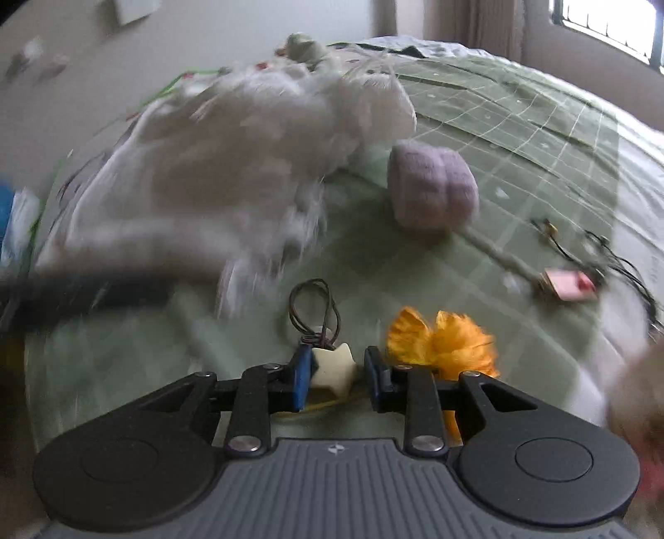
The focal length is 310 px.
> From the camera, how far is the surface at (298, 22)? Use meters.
0.929 m.
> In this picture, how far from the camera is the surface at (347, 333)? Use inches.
7.0 in.
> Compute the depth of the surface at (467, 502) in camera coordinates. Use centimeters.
3.8 cm.
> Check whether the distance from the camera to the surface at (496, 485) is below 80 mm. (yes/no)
Yes.
